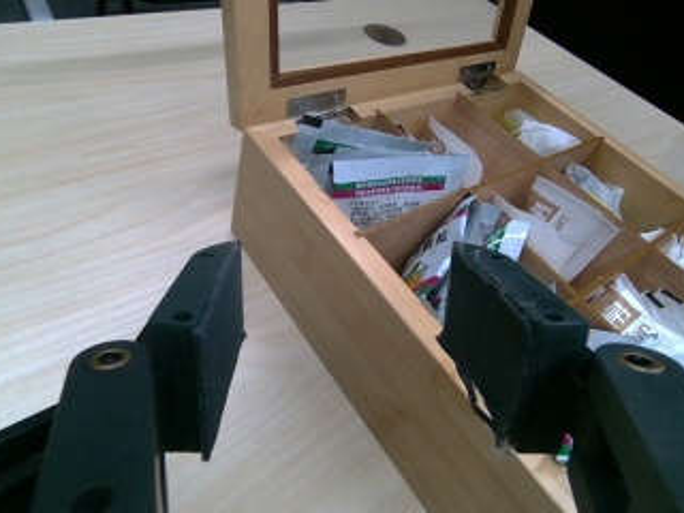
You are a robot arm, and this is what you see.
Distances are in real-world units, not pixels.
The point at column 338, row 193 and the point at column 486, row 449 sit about 11.5 centimeters from each other.
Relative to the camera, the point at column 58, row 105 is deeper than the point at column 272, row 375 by 8.1 centimeters.
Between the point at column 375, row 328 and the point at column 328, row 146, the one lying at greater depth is the point at column 328, row 146.
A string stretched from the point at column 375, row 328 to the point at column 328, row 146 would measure 9.1 centimeters.
